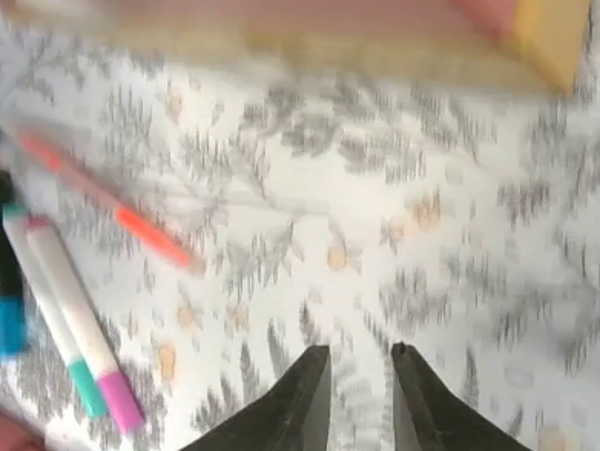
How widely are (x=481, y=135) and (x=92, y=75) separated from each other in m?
0.202

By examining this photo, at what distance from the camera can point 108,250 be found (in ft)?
1.035

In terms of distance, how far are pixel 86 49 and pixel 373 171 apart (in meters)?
0.172

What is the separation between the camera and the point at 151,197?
297 millimetres

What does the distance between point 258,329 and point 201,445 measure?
18.0 centimetres

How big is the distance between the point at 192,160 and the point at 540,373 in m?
0.175

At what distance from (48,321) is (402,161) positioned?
212mm

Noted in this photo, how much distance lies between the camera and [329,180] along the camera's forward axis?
0.242 m

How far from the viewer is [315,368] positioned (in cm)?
12.4

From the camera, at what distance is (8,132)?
35.7 centimetres

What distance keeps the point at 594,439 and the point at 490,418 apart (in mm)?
36

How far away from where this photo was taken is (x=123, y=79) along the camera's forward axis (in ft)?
1.000

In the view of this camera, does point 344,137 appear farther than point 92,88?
No

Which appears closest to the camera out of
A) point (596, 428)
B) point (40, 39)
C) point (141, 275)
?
point (596, 428)

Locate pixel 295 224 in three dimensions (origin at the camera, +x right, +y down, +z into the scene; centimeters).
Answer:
(-0.1, 0.0, 25.2)

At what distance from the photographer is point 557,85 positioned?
0.173 m

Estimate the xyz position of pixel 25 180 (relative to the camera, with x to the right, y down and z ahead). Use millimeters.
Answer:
(-150, -24, 351)

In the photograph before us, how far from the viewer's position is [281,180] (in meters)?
0.255

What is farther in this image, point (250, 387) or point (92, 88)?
point (92, 88)

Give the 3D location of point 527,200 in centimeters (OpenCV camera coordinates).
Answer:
(7.7, -0.9, 19.9)

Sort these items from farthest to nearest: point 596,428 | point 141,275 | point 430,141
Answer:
point 141,275 > point 430,141 > point 596,428

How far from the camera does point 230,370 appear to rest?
0.897ft

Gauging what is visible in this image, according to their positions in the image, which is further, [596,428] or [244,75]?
[244,75]
